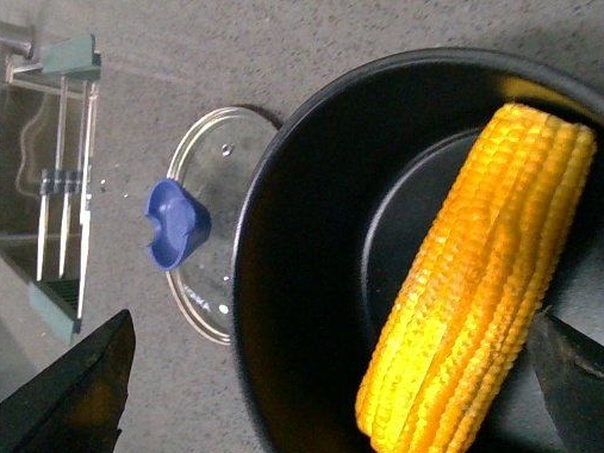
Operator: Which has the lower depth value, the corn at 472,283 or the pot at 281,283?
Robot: the corn
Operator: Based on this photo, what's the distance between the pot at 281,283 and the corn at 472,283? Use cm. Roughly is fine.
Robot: 9 centimetres
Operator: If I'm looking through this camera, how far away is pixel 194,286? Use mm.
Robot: 381 millimetres
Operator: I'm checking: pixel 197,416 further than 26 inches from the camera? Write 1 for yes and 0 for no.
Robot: 0
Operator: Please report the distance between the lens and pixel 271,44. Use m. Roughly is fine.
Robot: 0.32 metres
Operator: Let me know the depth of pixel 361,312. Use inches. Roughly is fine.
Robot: 10 inches
